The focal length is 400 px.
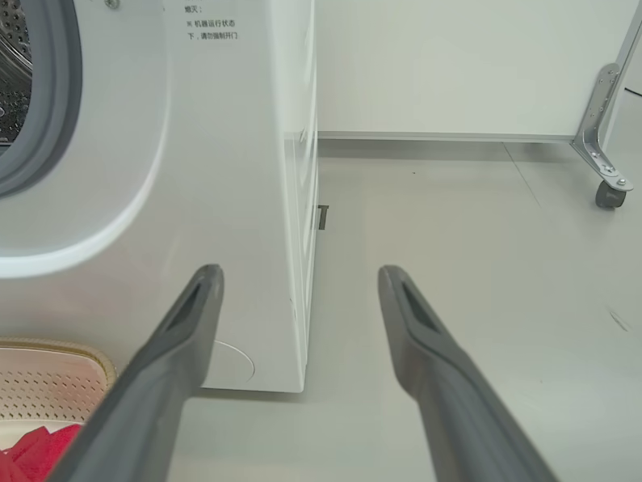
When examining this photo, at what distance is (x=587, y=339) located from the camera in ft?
1.854

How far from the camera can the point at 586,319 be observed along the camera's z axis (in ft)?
1.942

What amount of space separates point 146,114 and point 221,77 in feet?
0.217

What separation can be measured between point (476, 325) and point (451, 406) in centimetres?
55.5

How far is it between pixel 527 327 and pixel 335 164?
0.526m

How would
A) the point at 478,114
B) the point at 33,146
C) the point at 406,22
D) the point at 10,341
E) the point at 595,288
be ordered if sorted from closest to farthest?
1. the point at 33,146
2. the point at 10,341
3. the point at 595,288
4. the point at 406,22
5. the point at 478,114

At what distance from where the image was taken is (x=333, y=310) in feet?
1.952

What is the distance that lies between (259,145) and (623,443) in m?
0.508

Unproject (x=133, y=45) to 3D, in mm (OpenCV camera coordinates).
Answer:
(-110, -115, 224)

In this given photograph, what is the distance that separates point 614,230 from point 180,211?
2.571ft

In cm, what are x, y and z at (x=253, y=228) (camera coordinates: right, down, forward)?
(-5.1, -0.9, 29.4)

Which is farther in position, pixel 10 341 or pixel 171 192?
pixel 10 341

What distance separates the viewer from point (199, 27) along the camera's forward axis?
0.203 meters

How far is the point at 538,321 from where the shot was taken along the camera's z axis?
588 millimetres

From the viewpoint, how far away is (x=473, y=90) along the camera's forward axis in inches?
32.30

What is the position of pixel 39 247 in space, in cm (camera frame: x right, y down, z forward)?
(-25.3, 0.6, 33.3)

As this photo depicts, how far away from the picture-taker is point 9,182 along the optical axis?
0.286 meters

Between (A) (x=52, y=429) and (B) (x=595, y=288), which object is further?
(B) (x=595, y=288)

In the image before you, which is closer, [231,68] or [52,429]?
[231,68]

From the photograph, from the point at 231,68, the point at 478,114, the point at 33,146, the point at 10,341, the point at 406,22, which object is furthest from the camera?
the point at 478,114

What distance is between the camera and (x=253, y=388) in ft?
1.496

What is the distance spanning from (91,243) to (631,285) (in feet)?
2.445

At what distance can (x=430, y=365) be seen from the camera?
77 mm
